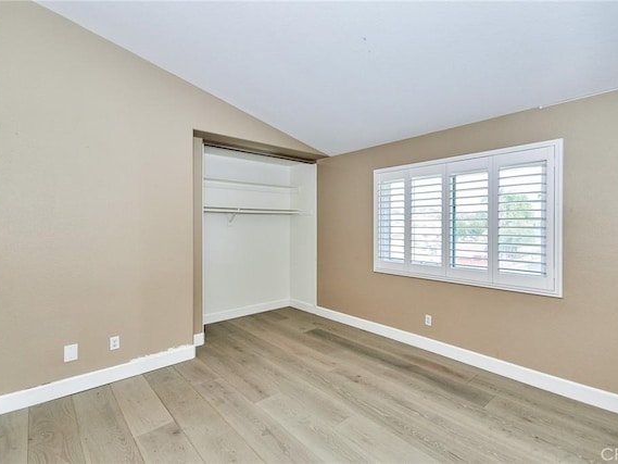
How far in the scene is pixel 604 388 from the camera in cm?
228

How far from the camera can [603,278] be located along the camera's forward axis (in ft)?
7.51

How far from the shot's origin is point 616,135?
87.9 inches

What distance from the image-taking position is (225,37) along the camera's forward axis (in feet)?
8.14

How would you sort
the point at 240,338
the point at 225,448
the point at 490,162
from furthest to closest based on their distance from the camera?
the point at 240,338 > the point at 490,162 > the point at 225,448

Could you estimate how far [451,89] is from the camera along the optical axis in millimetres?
2606

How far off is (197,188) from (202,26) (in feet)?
5.38

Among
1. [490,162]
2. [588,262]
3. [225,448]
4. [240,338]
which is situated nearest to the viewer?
[225,448]

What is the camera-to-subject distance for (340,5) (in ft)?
6.60

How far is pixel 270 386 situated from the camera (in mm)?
2667

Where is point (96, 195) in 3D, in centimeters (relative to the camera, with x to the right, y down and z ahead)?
(-179, -31, 270)

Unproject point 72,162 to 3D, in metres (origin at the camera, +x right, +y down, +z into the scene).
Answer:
(-1.91, -0.56, 2.60)

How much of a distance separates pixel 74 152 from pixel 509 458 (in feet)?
12.2

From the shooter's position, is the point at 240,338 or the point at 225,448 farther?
the point at 240,338

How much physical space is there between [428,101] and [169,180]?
8.28ft

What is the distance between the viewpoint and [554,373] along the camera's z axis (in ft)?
8.23

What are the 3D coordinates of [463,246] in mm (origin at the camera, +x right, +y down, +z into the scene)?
(1504, 137, 3051)

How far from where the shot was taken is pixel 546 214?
98.5 inches

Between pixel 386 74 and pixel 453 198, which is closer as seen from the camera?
pixel 386 74

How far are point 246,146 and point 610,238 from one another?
3511 mm

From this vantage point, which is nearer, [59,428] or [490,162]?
[59,428]

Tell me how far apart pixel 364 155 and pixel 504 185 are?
69.2 inches

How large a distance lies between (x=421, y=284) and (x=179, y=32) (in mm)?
3251
